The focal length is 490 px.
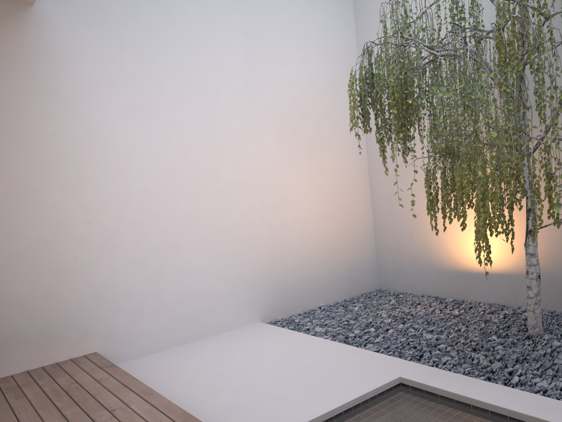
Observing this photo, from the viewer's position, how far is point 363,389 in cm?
276

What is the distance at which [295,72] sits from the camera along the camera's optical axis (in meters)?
5.04

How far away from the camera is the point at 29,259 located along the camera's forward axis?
3951 mm

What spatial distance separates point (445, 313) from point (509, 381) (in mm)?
1522

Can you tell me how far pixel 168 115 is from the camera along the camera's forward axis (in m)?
4.44

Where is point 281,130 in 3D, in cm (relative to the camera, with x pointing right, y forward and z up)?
(0, 495, 76)

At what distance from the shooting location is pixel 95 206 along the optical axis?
4.16 metres

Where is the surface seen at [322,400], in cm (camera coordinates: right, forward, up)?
(24, 273, -106)

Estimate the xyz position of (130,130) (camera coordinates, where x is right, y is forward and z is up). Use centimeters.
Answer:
(-111, 430, 60)

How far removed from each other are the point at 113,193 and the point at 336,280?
2219 millimetres

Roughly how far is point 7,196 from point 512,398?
11.5 ft

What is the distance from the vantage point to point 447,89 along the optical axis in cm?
266

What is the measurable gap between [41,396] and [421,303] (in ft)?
9.76

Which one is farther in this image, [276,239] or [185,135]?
[276,239]

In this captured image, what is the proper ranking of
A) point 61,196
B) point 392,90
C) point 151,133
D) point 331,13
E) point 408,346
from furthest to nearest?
point 331,13
point 151,133
point 61,196
point 408,346
point 392,90

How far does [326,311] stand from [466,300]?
139 centimetres

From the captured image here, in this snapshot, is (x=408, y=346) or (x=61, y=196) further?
(x=61, y=196)

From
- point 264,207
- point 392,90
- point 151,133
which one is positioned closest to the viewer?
point 392,90

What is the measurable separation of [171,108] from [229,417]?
8.63 feet

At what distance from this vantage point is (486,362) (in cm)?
282

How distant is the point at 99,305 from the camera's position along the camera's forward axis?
415 centimetres

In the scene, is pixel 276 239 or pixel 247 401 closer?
pixel 247 401

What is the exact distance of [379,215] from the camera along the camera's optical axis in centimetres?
538
